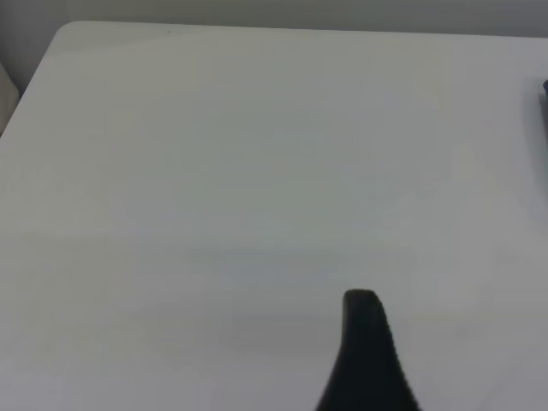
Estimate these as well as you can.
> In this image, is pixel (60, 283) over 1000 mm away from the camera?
Nope
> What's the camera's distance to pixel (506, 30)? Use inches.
That's 29.1 in.
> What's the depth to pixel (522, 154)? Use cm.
Estimated at 56.8 cm.
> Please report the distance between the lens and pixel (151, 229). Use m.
The camera is 0.504 m from pixel (151, 229).
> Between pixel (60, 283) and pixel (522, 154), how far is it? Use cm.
My estimate is 48.2 cm.
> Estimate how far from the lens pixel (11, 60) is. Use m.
0.763 m, roughly.
